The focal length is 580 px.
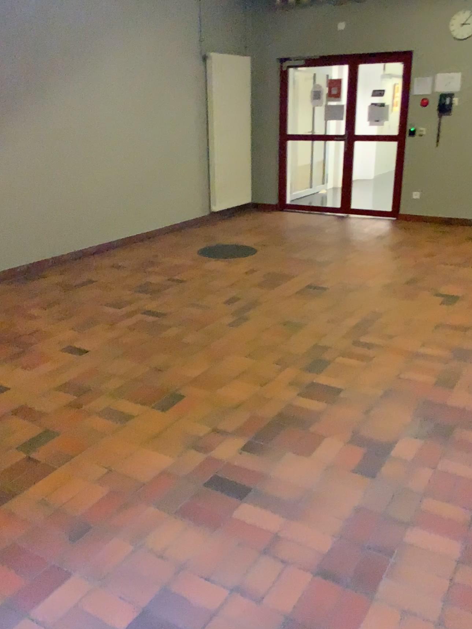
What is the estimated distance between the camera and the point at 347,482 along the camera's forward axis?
2.47 metres

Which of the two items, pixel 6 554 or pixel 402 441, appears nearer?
pixel 6 554

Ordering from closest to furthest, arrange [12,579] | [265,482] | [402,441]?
[12,579], [265,482], [402,441]

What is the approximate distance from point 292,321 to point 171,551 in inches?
95.7

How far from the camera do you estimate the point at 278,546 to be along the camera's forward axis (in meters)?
2.11

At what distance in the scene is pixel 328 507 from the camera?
2317 millimetres

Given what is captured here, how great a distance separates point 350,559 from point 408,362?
1.79 metres

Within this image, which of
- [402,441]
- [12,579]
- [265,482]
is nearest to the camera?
[12,579]

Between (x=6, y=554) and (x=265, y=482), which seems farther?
(x=265, y=482)

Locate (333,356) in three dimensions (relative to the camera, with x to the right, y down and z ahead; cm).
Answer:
(62, 27, 370)

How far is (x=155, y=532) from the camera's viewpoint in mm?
2189

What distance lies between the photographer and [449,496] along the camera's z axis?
7.74ft

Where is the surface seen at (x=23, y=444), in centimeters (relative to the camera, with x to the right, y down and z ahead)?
(-101, 62, 278)

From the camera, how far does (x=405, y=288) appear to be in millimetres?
4972

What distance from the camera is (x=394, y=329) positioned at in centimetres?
412

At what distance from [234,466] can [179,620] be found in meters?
0.84

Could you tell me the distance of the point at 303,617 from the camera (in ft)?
5.98

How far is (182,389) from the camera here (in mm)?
3288

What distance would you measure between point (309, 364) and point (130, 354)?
3.76 feet

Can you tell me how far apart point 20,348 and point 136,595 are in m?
2.37

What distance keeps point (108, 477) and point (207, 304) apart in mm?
2313

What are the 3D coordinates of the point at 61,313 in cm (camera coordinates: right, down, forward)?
(-135, -1, 454)
